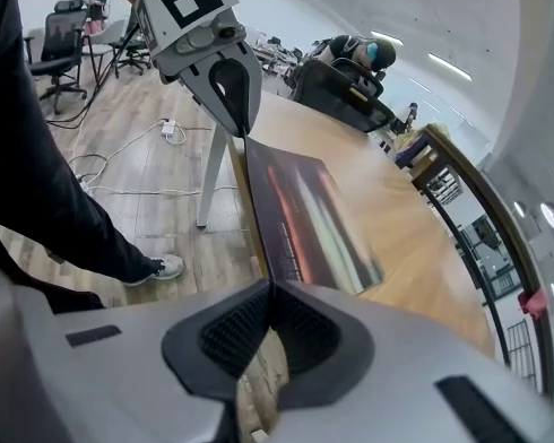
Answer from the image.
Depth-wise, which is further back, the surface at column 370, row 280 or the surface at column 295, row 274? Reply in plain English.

The surface at column 370, row 280, by depth.

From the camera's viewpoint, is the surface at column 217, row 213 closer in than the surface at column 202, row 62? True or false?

False.

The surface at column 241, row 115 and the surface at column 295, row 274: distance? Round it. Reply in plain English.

About 19 centimeters, straight-line.

